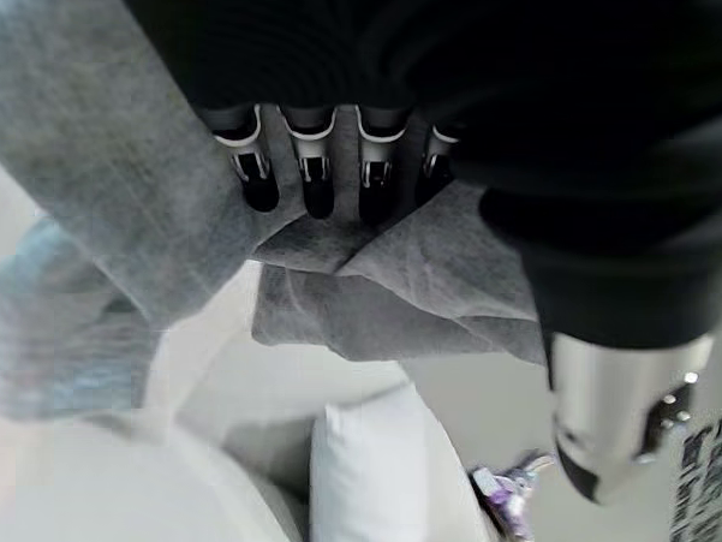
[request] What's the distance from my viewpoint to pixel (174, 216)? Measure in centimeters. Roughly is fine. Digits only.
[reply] 13
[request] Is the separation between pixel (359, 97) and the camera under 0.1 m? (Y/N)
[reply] Y
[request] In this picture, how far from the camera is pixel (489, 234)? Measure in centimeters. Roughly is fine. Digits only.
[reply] 11
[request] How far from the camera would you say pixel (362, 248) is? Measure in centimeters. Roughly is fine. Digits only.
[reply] 15
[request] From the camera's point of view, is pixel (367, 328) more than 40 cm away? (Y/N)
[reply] N
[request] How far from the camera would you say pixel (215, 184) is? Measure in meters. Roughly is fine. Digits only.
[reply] 0.13
